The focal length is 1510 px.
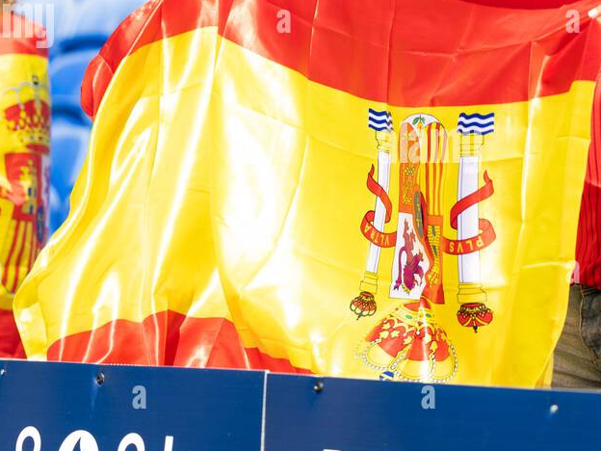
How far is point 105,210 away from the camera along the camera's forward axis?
3034 millimetres

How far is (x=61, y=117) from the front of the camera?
696 cm

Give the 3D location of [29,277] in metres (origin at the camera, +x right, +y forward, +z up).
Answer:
(-0.53, 3.05, -0.10)

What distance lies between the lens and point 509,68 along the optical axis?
2.83 meters

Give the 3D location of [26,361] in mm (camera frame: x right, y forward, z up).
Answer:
(-497, 2812, -248)

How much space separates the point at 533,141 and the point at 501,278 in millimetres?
261

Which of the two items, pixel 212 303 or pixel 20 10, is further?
pixel 20 10

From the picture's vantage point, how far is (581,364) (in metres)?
2.70

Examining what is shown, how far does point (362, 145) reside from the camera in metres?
2.92

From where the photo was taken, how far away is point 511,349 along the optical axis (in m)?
2.62

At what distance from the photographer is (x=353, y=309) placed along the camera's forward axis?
2.79 metres

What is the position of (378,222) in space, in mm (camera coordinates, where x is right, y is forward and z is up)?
(146, 2856, 6)

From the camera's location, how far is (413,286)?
2779 mm

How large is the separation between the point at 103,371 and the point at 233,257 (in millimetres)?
343

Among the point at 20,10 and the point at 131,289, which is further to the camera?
the point at 20,10

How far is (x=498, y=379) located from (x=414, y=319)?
0.21 m

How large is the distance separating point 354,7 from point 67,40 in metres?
4.74

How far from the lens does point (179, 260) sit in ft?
9.60

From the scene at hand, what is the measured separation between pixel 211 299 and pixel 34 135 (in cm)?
101

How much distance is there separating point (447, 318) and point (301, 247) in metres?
0.32

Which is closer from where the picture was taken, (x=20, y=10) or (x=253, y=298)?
(x=253, y=298)
